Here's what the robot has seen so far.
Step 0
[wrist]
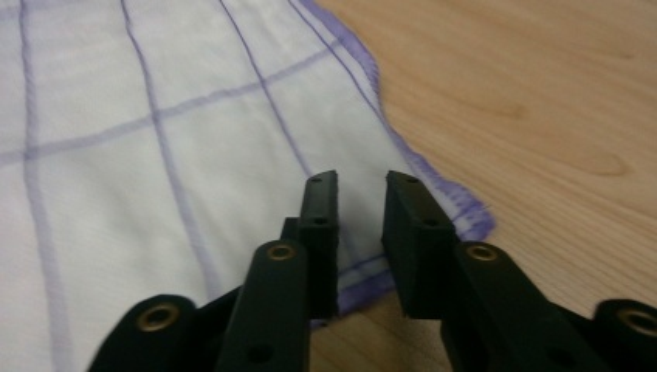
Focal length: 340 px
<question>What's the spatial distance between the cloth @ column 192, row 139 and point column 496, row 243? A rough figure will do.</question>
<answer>About 118 millimetres</answer>
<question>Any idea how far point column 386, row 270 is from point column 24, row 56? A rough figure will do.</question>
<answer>About 189 millimetres</answer>
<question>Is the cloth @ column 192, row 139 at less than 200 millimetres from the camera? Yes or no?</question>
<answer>Yes</answer>
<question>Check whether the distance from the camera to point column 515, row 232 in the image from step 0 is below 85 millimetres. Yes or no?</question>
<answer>No</answer>
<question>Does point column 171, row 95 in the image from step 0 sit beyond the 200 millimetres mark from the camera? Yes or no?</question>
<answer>No</answer>
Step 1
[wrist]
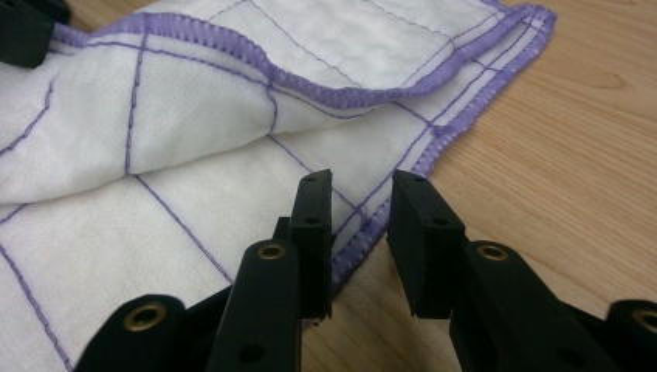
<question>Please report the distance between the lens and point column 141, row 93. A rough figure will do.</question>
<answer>About 94 millimetres</answer>
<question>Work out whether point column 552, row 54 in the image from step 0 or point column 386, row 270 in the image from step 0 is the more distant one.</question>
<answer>Point column 552, row 54 in the image from step 0</answer>
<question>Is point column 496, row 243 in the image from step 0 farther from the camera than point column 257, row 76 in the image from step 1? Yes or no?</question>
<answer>Yes</answer>
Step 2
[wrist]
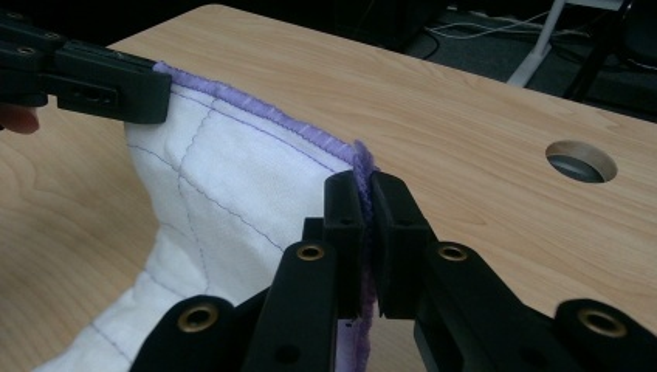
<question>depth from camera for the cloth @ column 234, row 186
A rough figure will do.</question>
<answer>About 116 millimetres</answer>
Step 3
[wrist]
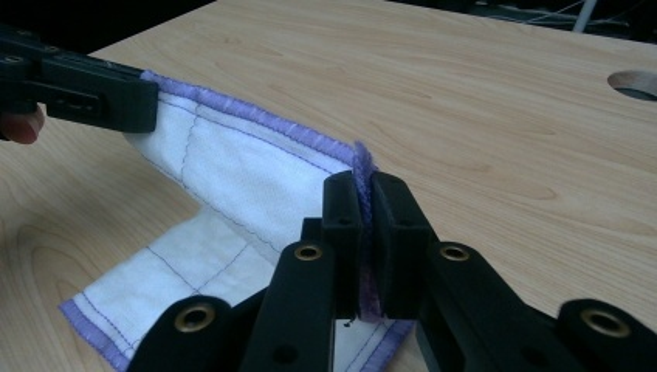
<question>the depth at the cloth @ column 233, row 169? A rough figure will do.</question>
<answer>About 113 millimetres</answer>
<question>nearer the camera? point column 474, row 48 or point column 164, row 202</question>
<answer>Point column 164, row 202</answer>
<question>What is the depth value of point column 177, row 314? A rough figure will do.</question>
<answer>About 57 millimetres</answer>
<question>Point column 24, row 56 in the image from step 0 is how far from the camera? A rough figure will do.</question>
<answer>About 156 millimetres</answer>
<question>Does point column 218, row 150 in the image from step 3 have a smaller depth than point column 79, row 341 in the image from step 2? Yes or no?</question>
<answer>Yes</answer>
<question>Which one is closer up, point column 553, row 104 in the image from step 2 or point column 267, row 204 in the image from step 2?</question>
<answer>Point column 267, row 204 in the image from step 2</answer>
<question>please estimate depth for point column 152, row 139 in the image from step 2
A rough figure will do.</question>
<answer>About 151 millimetres</answer>
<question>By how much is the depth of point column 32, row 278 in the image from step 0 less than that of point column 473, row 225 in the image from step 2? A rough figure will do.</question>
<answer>122 millimetres</answer>
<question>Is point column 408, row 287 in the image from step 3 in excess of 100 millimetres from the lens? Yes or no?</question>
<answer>No</answer>
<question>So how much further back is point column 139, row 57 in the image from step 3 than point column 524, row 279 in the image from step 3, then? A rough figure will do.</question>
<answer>About 235 millimetres</answer>
